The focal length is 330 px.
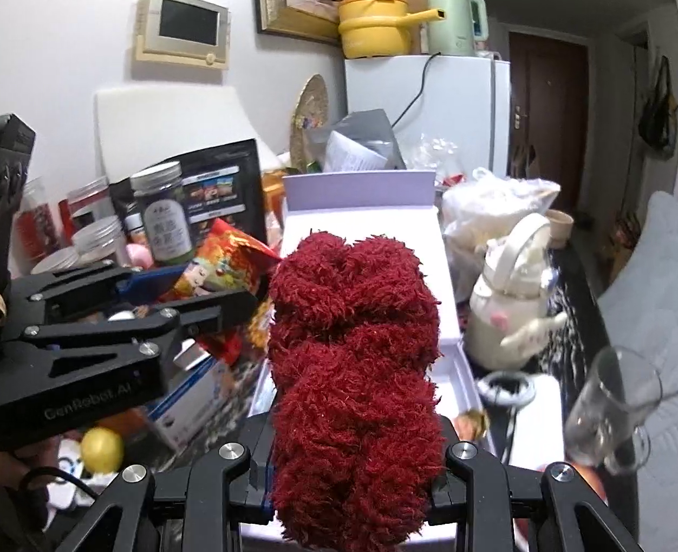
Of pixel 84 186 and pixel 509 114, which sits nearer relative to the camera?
pixel 84 186

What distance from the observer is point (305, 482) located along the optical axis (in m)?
0.062

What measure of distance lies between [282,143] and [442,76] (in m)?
0.504

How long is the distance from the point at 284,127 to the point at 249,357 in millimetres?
656

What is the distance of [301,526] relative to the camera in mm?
60

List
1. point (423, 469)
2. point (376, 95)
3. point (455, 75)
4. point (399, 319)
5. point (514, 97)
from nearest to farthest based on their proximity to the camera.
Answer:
point (423, 469), point (399, 319), point (455, 75), point (376, 95), point (514, 97)

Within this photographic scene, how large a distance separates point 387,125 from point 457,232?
26.1 centimetres

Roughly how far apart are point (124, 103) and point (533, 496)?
25.07 inches

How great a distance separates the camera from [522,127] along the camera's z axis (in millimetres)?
2991

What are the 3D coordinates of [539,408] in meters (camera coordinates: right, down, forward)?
(0.217, 0.140, 0.294)

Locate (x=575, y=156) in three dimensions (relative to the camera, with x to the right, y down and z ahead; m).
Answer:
(2.554, -1.352, 2.810)

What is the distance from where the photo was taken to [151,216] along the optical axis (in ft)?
1.040

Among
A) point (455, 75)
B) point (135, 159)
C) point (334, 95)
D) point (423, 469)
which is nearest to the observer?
point (423, 469)

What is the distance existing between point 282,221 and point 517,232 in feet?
1.444

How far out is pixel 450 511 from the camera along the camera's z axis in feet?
0.196

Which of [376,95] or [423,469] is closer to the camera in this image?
[423,469]

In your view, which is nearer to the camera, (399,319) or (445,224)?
(399,319)

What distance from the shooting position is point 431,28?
80.1 cm

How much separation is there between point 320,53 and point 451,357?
1.012 m

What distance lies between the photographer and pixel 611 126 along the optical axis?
2.132 m

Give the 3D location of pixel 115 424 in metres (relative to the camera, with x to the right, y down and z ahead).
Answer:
(-0.259, 0.164, 0.291)

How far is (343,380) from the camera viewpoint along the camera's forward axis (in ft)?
0.238

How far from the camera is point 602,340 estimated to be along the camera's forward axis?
1.314ft
